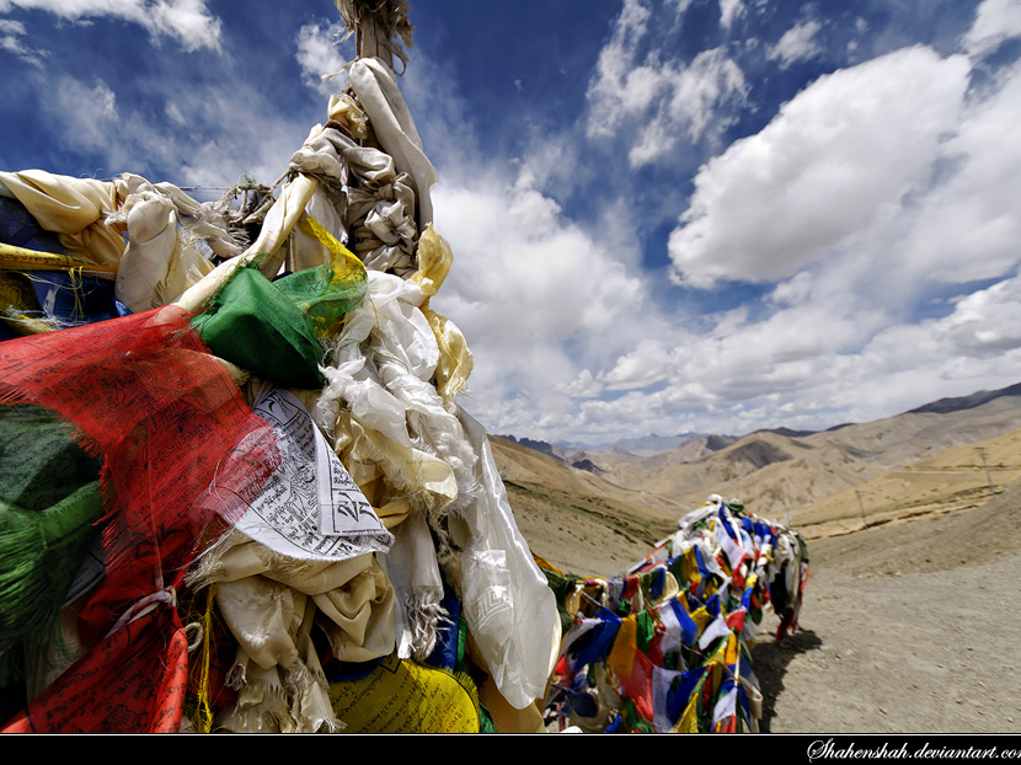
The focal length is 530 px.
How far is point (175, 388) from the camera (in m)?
2.229
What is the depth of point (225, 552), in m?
2.180
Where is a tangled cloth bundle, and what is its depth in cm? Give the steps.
Location: (678, 629)
Opposite edges: (557, 725), (796, 535)
Apparent size = sqrt((796 - 557)^2 + (725 - 535)^2) = 305 px
True size: about 230.0 cm
Distance = focal length * true size / apparent size = 530 * 230.0 / 305 = 399.7 cm
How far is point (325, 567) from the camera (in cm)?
223.5
